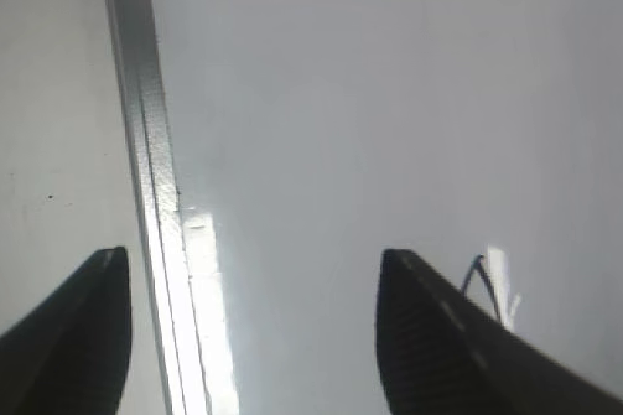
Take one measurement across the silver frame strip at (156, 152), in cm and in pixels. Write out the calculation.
Real size ≈ 1.8 cm
Opposite edges: (131, 156), (171, 150)
Size in the image = √((171 - 131)² + (156 - 150)²) = 40 px
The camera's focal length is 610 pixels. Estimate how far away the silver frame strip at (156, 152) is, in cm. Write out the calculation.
Depth = focal length · real size / size in the image = 610 · 1.8 / 40 = 27.4 cm
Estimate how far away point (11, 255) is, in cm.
27.0
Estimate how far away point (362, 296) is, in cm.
30.9
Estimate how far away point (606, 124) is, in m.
0.34
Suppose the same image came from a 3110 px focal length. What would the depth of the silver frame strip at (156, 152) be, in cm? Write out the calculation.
Depth = focal length · real size / size in the image = 3110 · 1.8 / 40 = 139.9 cm
